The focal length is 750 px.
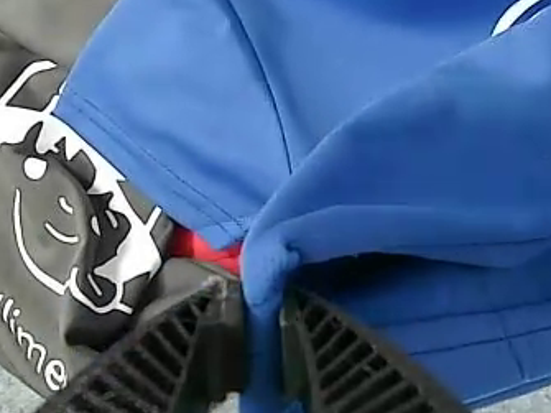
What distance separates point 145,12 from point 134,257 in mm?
105

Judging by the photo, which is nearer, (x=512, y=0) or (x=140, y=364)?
(x=140, y=364)

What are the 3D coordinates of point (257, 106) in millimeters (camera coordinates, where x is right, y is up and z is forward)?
(-7, 39, 291)

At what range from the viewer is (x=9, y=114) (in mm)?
357

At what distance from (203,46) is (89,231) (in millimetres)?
96

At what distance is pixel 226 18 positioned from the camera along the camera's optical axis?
0.297 metres

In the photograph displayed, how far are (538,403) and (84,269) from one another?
0.190 metres

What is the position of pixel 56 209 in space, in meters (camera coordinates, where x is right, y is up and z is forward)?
(-0.098, -0.001, 0.337)

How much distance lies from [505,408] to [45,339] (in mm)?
193

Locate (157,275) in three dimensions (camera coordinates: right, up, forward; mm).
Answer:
(-52, -30, 332)

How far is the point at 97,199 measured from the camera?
0.337 meters

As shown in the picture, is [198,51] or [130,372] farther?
[198,51]

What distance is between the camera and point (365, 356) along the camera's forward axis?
109mm

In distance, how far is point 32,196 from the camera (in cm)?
34.4

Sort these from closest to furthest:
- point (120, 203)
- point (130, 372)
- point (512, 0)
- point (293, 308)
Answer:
point (130, 372)
point (293, 308)
point (512, 0)
point (120, 203)

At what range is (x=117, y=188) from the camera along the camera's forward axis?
334mm

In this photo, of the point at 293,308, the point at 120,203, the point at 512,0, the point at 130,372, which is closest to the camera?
the point at 130,372

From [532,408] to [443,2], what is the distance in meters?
0.155

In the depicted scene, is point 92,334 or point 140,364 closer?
point 140,364

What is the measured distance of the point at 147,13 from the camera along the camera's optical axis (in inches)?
12.18

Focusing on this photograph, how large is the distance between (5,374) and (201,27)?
0.207m

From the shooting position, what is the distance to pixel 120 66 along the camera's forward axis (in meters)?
0.313

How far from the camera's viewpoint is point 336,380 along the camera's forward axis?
103 mm
